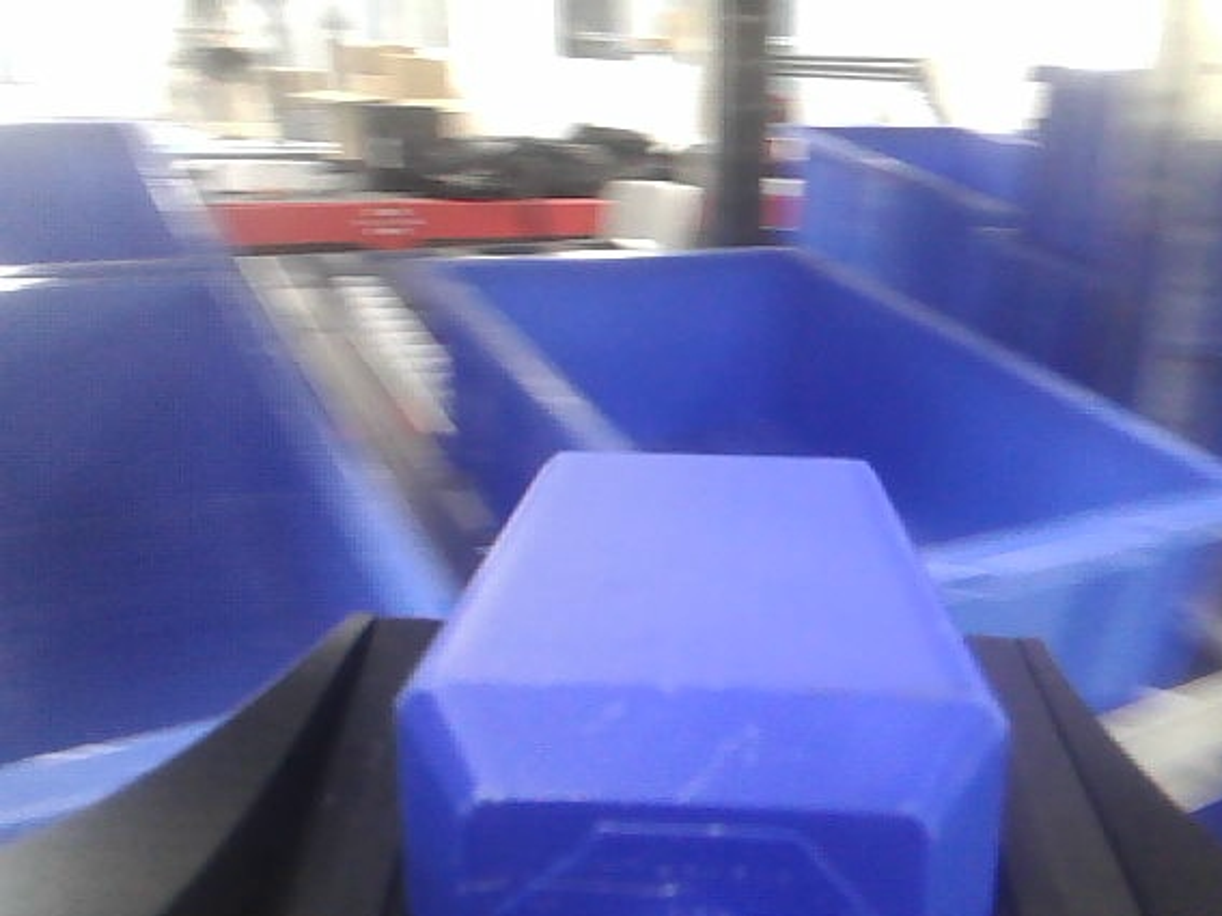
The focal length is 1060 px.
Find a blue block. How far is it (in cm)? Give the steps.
Position in the image: (701, 727)
Endpoints: (401, 744), (1003, 744)
Size in pixels = 1003 - 401 = 602 px
Actual size ≈ 4.2 cm
Distance = focal length · actual size / size in pixels = 1060 · 4.2 / 602 = 7.4 cm
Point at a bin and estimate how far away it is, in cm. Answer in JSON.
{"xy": [1046, 501], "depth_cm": 71.4}
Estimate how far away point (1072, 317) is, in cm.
87.2
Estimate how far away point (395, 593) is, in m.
0.387
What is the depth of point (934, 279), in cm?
106.4
